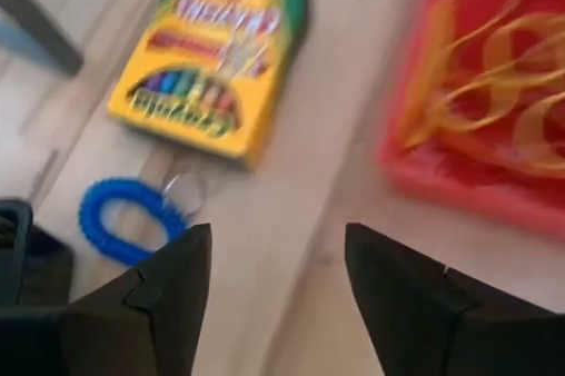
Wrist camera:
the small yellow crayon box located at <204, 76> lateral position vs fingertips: 3.1 cm left.
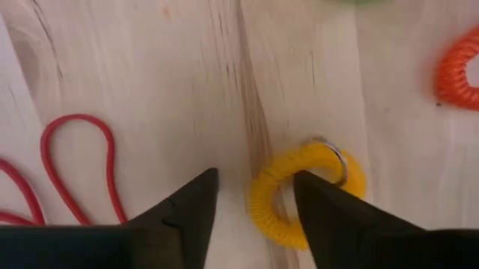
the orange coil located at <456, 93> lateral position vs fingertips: 8.2 cm right.
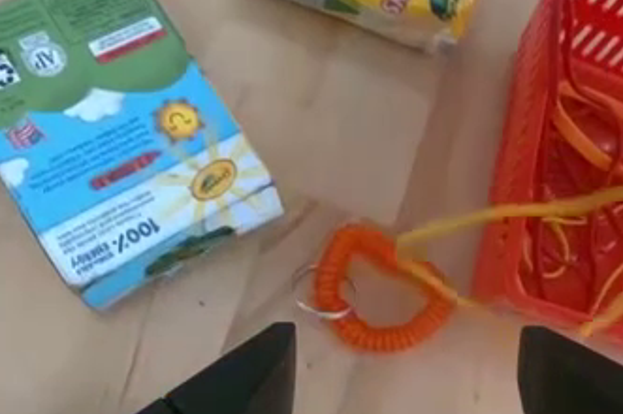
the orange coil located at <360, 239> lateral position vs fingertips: 1.1 cm left.
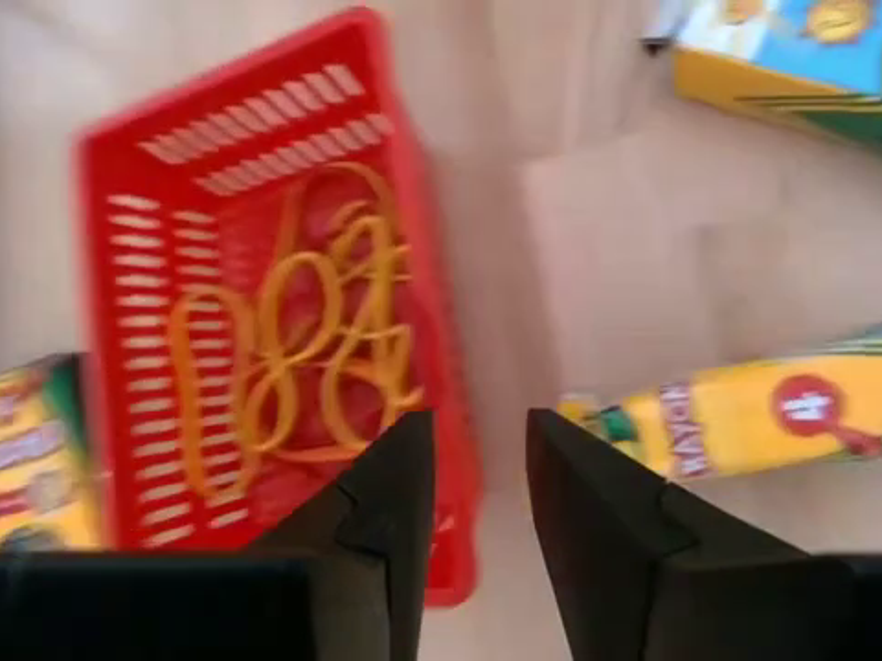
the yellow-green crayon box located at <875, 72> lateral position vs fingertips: 9.5 cm right.
